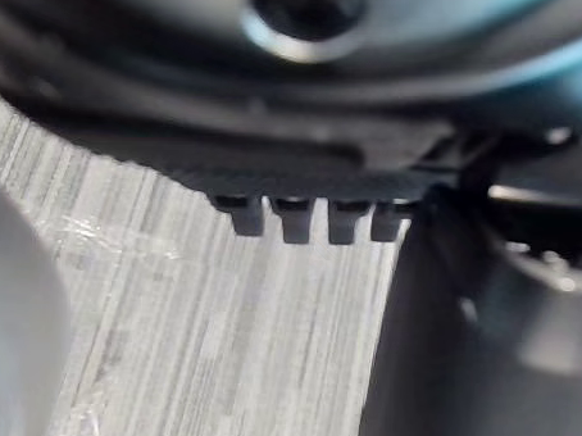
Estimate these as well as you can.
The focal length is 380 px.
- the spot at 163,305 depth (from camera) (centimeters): 58
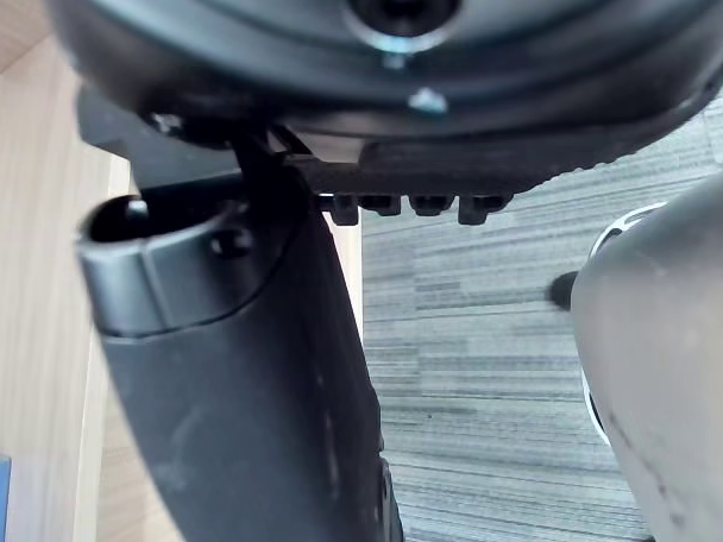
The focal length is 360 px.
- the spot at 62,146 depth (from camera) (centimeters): 38
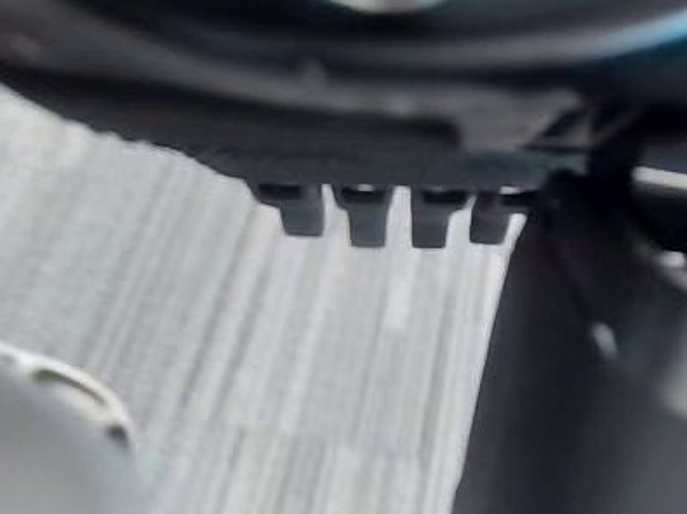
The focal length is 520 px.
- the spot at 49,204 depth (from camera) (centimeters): 53
